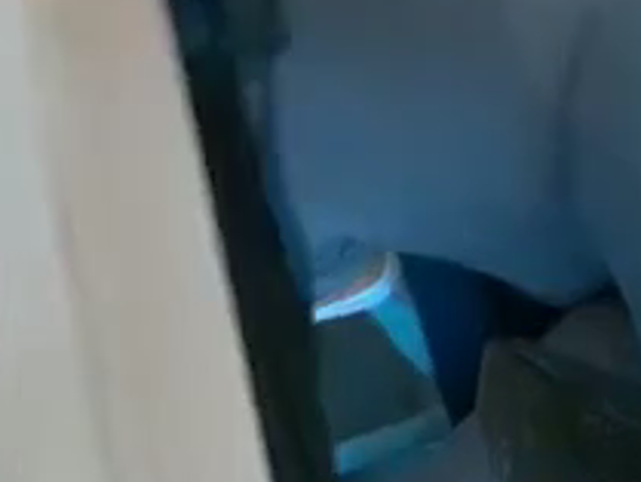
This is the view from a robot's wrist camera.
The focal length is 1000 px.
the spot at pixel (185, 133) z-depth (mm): 335
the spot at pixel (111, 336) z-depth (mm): 297
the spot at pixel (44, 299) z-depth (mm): 291
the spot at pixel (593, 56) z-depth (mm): 662
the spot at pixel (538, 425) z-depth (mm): 102
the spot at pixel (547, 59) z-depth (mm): 677
